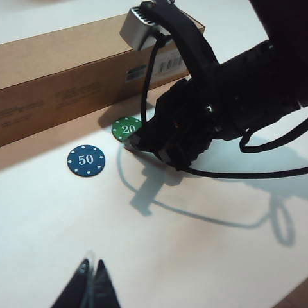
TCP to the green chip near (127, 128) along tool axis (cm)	23.3
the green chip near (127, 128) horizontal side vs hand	right
